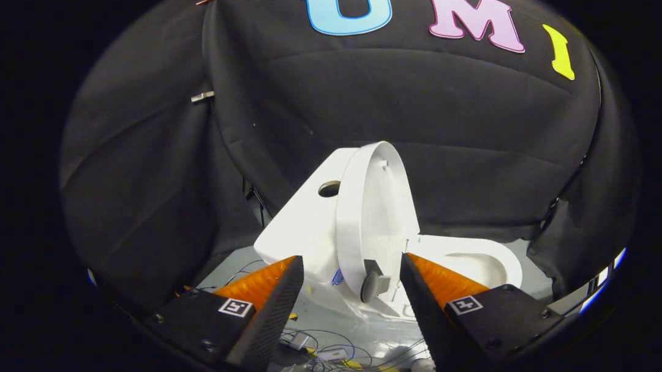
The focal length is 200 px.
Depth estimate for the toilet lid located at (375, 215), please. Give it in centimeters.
It's 40.8 centimeters away.
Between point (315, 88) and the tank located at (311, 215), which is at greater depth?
The farther one is point (315, 88).
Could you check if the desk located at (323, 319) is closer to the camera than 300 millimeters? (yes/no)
No
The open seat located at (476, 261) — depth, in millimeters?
The depth is 489 millimeters.
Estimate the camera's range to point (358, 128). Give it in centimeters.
It's 68.8 centimeters away.
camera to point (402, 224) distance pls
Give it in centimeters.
Looks like 55.2 centimeters.
